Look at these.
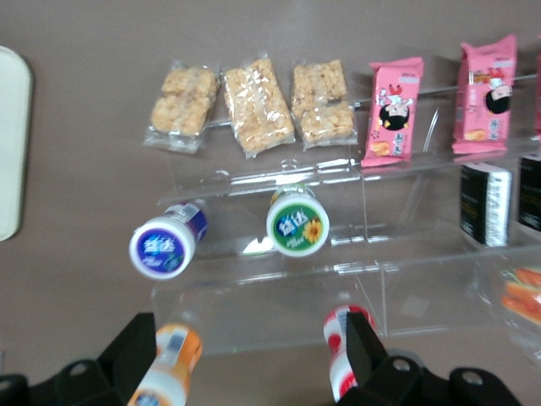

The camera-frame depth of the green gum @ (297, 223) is 28 centimeters.
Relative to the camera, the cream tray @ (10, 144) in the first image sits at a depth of 44 centimeters.
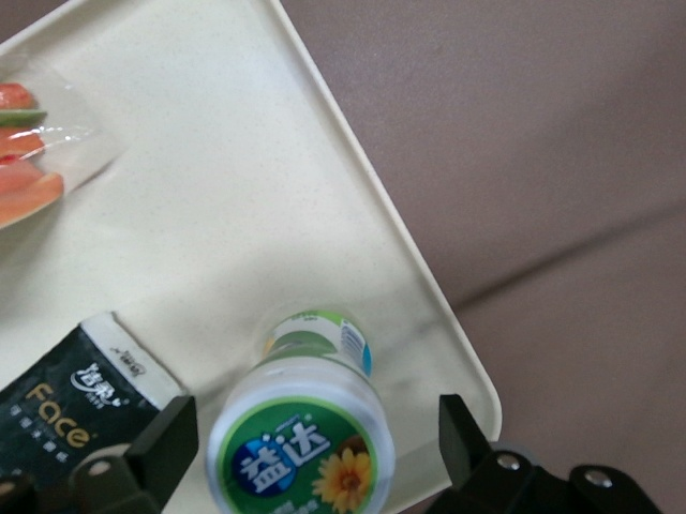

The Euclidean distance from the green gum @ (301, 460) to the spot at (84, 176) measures 16 centimeters.
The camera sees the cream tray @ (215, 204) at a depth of 19 centimeters.
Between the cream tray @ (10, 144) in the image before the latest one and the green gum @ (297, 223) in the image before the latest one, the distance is 43 centimeters.
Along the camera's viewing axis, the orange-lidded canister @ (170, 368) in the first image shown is 27 centimeters out.
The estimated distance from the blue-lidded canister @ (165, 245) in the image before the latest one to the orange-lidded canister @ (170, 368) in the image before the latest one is 10 centimeters.
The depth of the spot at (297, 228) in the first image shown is 29 centimeters.
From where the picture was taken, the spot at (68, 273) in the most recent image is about 19 centimeters away.
